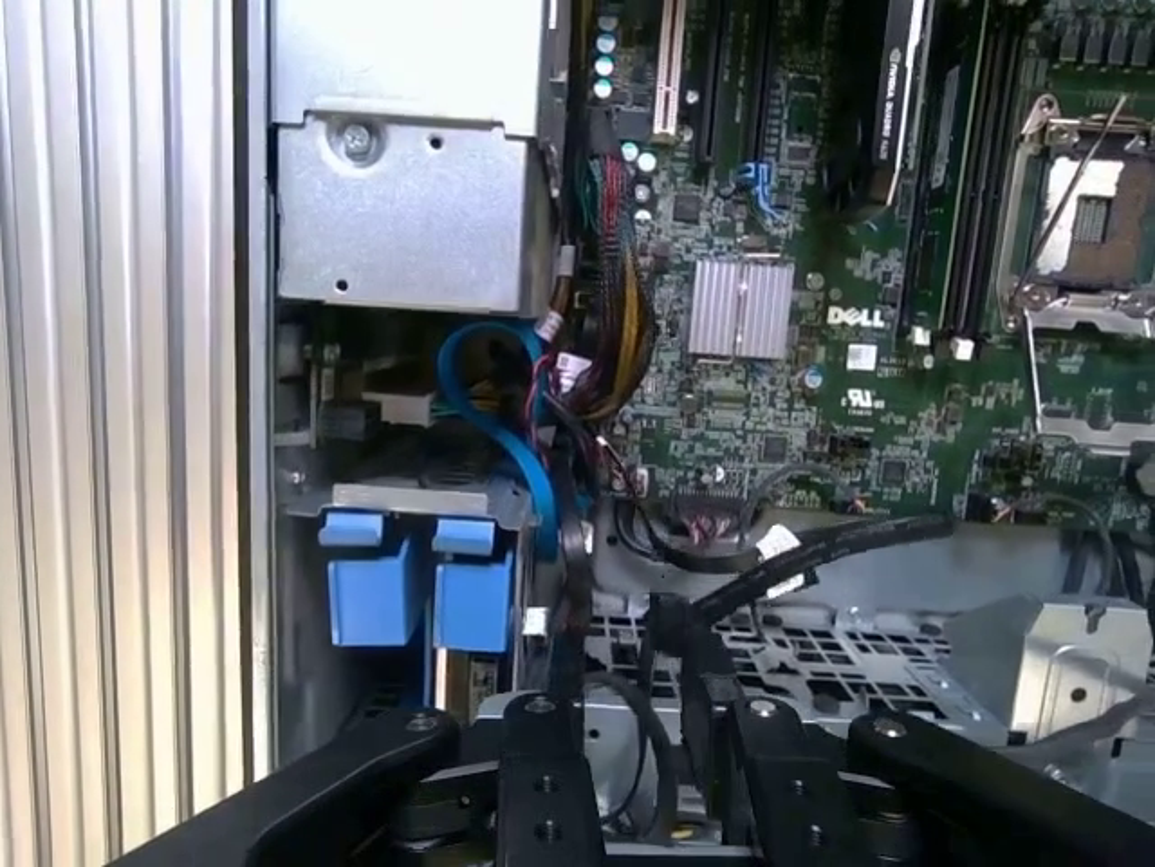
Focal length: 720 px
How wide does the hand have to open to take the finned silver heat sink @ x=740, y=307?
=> The finned silver heat sink @ x=740, y=307 measures 4.2 centimeters across.
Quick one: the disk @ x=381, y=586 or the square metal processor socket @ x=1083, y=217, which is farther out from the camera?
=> When the square metal processor socket @ x=1083, y=217 and the disk @ x=381, y=586 are compared by camera distance, the farther is the square metal processor socket.
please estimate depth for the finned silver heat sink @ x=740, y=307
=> Along the camera's viewing axis, the finned silver heat sink @ x=740, y=307 is 31.5 centimeters out.
